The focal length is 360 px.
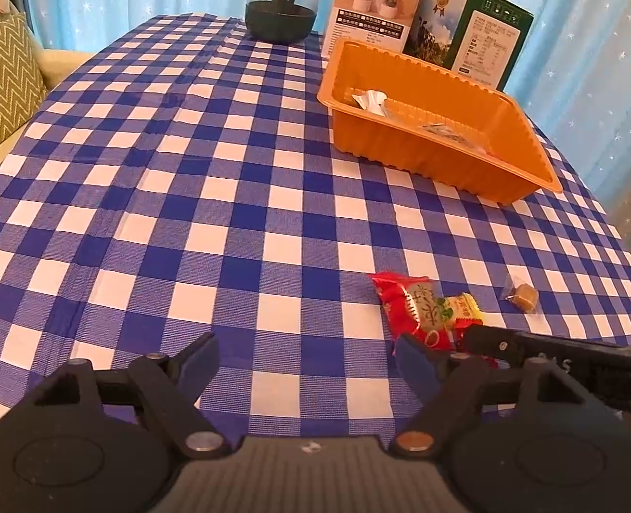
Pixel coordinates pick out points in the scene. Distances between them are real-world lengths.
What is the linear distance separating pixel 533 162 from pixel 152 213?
0.407 m

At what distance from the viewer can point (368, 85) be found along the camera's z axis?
17.72 inches

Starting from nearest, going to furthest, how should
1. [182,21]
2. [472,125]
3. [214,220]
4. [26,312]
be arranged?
1. [26,312]
2. [214,220]
3. [472,125]
4. [182,21]

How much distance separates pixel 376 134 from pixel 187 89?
9.15 inches

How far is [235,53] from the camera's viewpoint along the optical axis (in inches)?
19.03

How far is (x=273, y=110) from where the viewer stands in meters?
0.384

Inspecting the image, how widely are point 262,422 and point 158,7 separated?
3.561 ft

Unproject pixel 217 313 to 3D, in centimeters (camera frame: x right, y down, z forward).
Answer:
(-6.2, 3.6, 22.0)

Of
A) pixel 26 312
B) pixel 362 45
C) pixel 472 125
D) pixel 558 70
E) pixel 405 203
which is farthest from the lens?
pixel 558 70

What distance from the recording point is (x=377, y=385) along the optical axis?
0.695 ft

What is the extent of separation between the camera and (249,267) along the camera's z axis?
0.248 meters

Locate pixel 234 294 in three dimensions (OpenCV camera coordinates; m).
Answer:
(-0.053, 0.025, 0.232)

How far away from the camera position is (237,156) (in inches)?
12.63

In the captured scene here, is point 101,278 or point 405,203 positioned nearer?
point 101,278

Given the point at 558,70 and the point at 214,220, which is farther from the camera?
the point at 558,70

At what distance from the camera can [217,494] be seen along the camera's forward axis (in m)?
0.046

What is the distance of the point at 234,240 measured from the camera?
0.260 metres

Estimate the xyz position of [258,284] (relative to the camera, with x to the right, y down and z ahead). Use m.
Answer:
(-0.039, 0.019, 0.241)

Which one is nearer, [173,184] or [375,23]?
[173,184]

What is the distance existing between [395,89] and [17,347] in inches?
19.90

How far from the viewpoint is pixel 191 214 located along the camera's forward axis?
0.872ft

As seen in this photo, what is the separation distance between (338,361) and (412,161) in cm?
22.4

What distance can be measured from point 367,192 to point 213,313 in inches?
7.19
